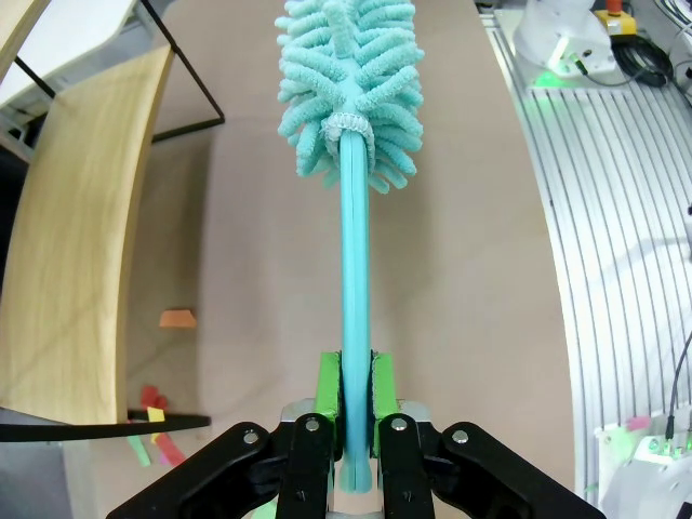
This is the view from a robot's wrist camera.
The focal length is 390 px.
depth reading for pixel (x=627, y=51)	0.598 meters
depth reading for pixel (x=583, y=193)	0.554 meters
depth reading for pixel (x=673, y=388)	0.407 meters
